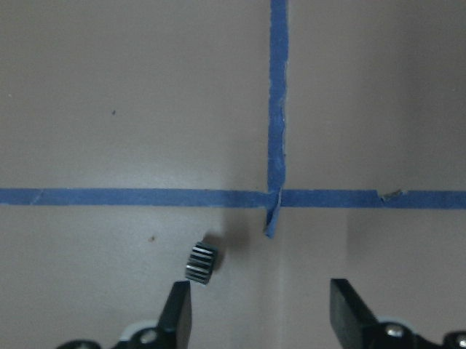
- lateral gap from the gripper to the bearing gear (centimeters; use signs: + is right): -2.9
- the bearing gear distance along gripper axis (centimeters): 2.4
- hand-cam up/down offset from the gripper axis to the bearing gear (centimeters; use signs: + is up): 0.8
